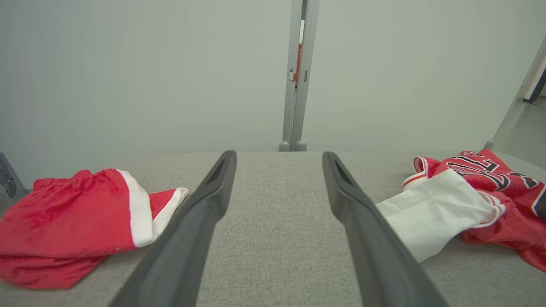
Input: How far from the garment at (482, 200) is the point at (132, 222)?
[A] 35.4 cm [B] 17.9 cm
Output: A
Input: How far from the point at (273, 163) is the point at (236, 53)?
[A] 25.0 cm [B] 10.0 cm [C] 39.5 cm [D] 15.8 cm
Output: C
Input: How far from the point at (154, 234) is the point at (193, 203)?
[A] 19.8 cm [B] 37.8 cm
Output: A
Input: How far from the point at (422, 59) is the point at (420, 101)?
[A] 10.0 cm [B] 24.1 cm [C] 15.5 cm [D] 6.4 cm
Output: C
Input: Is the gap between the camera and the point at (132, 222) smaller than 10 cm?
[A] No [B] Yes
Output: A
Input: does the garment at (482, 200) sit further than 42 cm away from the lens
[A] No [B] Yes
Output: A
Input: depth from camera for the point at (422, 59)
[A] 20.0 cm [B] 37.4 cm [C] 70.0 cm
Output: C
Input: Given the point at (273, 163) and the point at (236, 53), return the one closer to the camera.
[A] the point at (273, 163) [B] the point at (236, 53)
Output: A
